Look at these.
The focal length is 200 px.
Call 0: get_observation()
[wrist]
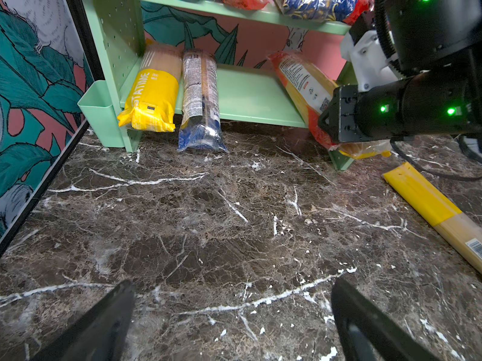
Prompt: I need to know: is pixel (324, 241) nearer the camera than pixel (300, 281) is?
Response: No

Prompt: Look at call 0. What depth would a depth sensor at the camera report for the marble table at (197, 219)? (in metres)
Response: Roughly 0.372 metres

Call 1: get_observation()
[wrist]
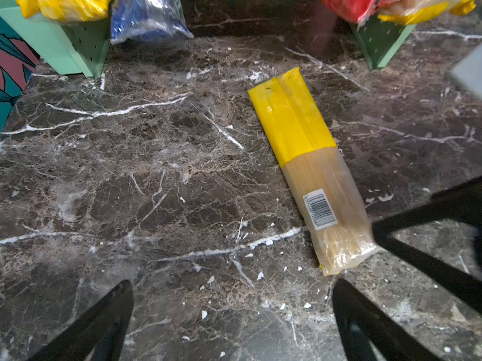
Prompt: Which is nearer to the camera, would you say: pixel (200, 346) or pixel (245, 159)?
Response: Pixel (200, 346)

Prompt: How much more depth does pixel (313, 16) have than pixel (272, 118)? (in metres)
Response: Roughly 0.136 metres

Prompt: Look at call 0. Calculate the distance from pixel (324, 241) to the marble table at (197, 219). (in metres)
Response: Roughly 0.240 metres

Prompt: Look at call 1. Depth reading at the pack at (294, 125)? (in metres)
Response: Roughly 0.282 metres

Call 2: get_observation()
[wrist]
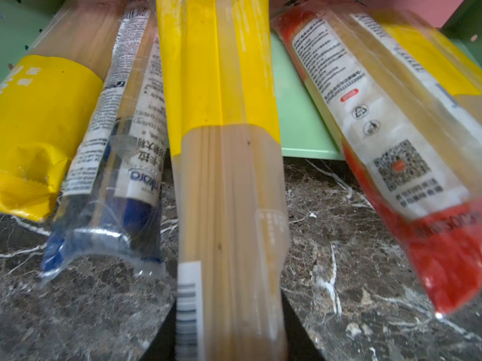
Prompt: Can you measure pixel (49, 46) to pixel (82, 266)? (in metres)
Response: Roughly 0.225 metres

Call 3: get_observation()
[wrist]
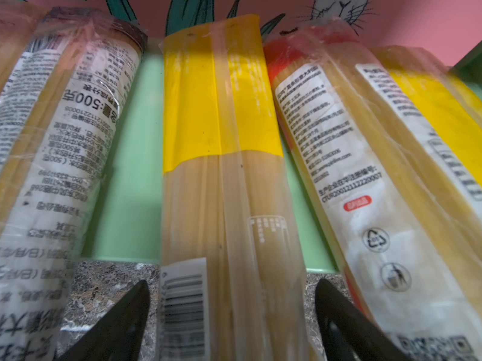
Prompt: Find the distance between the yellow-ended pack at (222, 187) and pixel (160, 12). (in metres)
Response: Roughly 0.282 metres

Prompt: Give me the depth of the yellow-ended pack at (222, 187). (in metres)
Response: Roughly 0.100 metres

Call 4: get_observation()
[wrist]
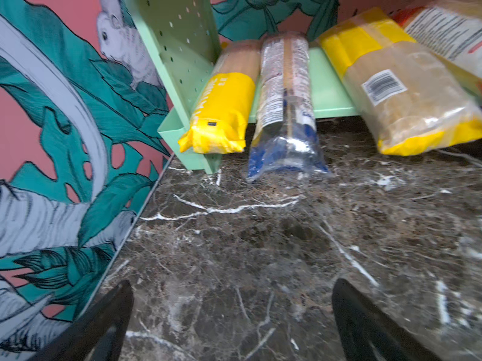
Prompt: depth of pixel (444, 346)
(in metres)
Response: Roughly 0.197 metres

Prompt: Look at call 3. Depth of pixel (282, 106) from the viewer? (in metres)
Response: Roughly 0.151 metres

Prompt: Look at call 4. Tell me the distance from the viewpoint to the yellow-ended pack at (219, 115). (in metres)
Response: Roughly 0.217 metres

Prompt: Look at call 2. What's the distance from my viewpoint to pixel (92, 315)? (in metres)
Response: Roughly 0.222 metres

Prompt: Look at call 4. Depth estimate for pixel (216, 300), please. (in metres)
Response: Roughly 0.261 metres

